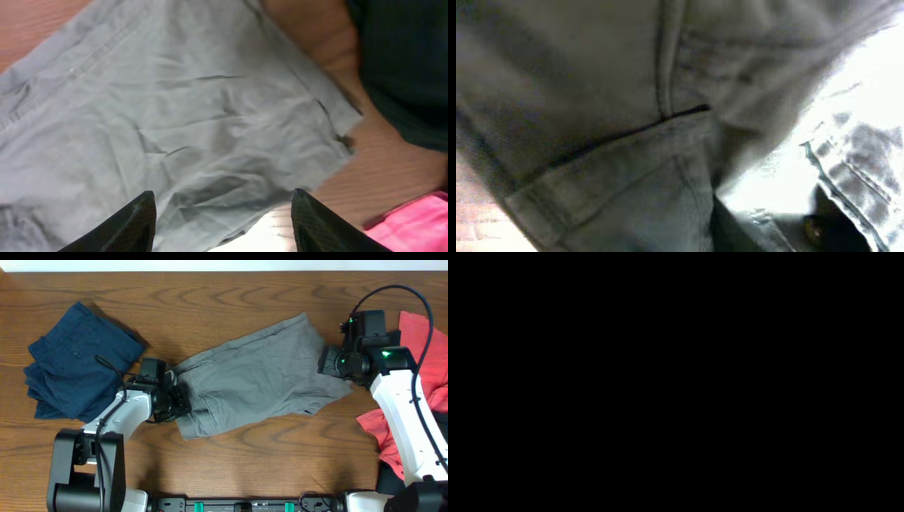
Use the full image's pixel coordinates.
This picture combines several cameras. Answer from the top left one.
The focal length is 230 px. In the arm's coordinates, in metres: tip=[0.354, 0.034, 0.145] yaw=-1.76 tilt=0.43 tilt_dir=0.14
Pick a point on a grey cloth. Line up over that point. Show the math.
Grey cloth: at (175, 119)
Spot straight below the gripper: (243, 154)
Gap right in the picture ≈ -0.078 m
Gap up in the picture ≈ 0.037 m
Picture right, in the arm's axes = (cos(yaw), sin(yaw)) = (cos(-1.76), sin(-1.76)) = (-0.188, -0.982)
Picture up, in the arm's axes = (-sin(yaw), cos(yaw)) = (0.982, -0.188)
Move = gap right * picture right + gap up * picture up = -0.078 * (-0.188, -0.982) + 0.037 * (0.982, -0.188) = (0.051, 0.070) m
Goal = tip + move = (0.354, 0.034) + (0.051, 0.070) = (0.405, 0.104) m
Distance to move = sqrt(0.051^2 + 0.070^2) = 0.087 m
Lined up to begin with (within 0.02 m)? 0.087 >= 0.02, so no
